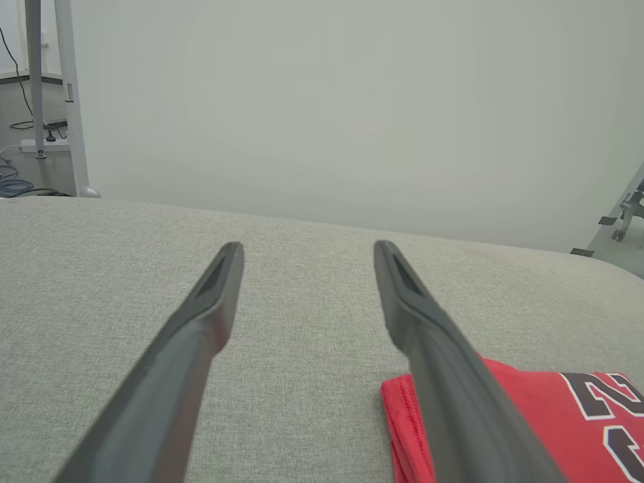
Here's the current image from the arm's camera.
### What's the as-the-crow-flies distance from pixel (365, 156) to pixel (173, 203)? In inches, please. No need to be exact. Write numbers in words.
seventeen inches

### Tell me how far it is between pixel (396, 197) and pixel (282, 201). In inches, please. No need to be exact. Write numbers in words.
ten inches

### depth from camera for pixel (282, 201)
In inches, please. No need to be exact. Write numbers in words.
twenty-nine inches

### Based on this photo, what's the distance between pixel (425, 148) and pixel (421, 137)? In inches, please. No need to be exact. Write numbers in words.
one inch

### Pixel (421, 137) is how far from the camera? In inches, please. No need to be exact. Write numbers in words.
twenty-seven inches

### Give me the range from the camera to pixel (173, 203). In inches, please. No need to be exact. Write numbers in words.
twenty-eight inches

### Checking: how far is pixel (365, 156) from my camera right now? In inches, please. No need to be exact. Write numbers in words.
twenty-seven inches

